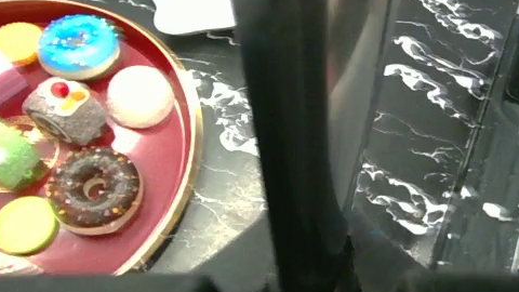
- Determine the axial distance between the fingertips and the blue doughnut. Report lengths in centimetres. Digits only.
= 23.0
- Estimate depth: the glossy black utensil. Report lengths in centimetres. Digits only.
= 5.8
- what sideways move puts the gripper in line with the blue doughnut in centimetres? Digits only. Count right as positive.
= -21.4
